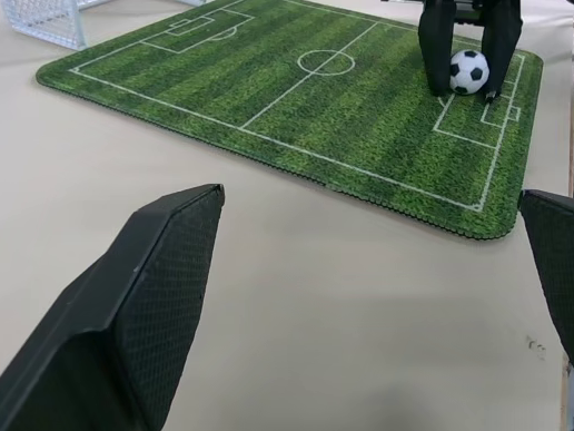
> Work out how far the ball is from the camera's viewpoint.
About 22.4cm
> What's the minimum gripper opening that fits around the ball?
About 1.9cm
